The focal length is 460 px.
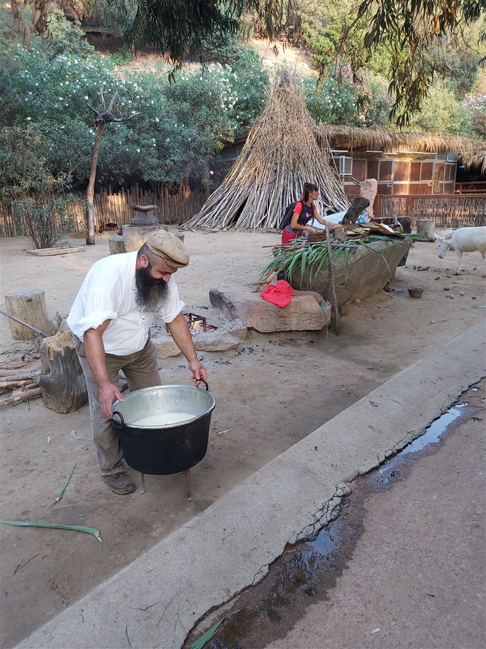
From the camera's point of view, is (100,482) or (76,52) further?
(76,52)

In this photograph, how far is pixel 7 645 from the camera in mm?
1796

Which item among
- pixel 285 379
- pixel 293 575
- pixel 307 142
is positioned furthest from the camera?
pixel 307 142

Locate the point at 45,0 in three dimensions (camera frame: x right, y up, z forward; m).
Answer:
(-1.80, 2.95, 4.16)

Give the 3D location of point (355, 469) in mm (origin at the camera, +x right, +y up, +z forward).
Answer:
(691, -889, 2803)

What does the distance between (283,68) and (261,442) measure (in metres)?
14.7

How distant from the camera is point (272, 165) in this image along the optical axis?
14602 millimetres

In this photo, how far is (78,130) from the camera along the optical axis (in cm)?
1341

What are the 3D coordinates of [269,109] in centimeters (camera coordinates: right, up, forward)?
(84, 684, 1455)

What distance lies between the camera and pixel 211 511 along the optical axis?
2338mm

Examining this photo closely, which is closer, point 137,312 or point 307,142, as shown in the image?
point 137,312

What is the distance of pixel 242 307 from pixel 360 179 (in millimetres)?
13689

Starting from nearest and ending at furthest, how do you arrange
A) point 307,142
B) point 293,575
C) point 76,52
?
point 293,575 < point 307,142 < point 76,52

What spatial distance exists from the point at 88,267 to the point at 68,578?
7777 mm

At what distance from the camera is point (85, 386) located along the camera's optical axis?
3605 mm

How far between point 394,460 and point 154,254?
201cm

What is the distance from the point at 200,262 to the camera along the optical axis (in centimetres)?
948

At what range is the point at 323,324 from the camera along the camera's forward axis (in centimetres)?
518

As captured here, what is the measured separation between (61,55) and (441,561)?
17602 mm

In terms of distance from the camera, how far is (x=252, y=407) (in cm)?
368

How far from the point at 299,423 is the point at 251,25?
4673 millimetres

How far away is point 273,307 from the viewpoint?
5020mm
